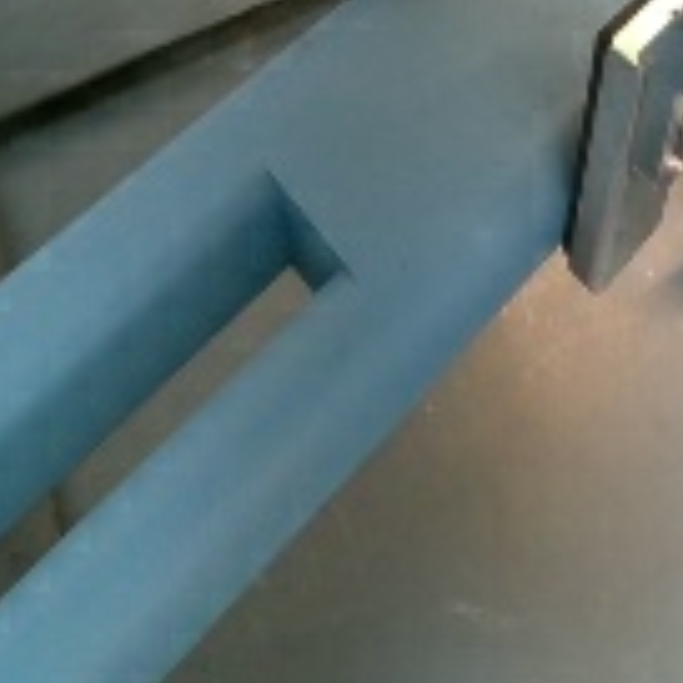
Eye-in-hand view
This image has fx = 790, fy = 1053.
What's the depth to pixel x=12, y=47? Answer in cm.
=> Roughly 26.9 centimeters from the viewpoint.
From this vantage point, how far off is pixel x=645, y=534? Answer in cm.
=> Estimated at 21.0 centimeters.
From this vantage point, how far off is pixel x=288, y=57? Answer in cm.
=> It's about 14.5 centimeters away.
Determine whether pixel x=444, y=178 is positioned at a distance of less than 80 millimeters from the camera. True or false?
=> false
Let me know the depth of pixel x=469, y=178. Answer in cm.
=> It's roughly 13.1 centimeters from the lens.
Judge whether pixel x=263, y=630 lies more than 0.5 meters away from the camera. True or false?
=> false
